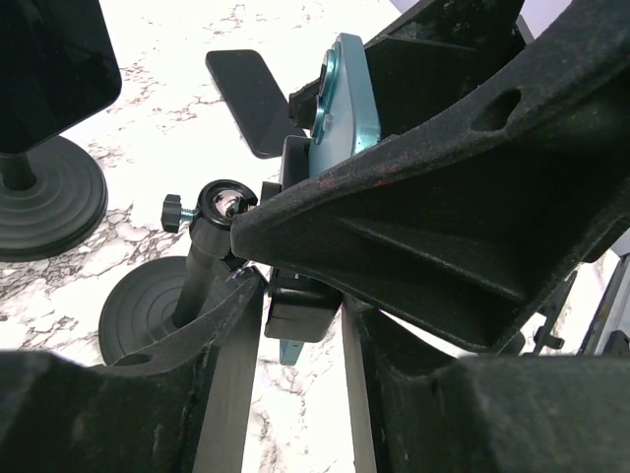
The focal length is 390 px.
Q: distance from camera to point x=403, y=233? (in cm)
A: I'd say 9.5 cm.
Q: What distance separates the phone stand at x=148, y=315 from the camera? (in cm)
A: It's 28.1 cm away.
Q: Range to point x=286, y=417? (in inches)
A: Approximately 12.0 in.
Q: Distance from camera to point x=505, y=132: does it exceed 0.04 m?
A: yes
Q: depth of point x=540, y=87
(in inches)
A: Its depth is about 2.4 in.
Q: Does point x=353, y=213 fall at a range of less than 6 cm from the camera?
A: no
